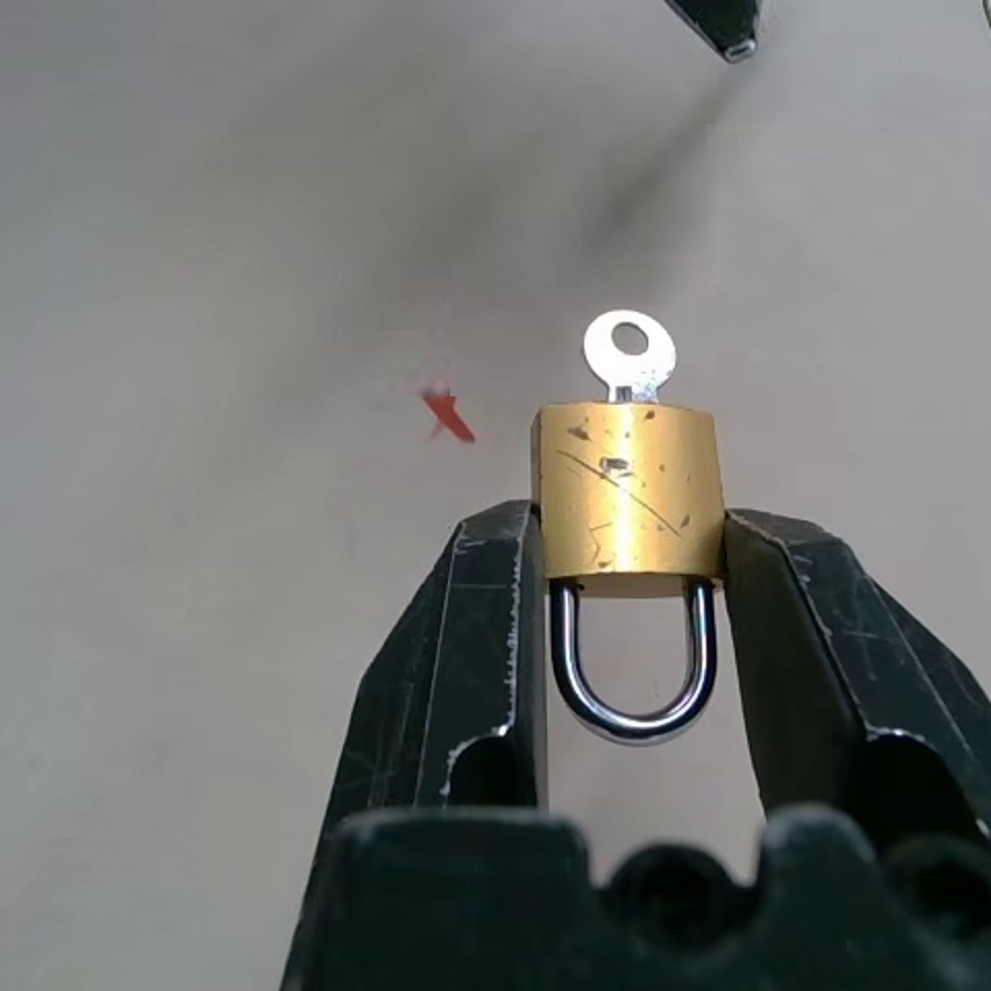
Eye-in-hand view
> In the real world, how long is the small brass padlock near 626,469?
2.4 in.
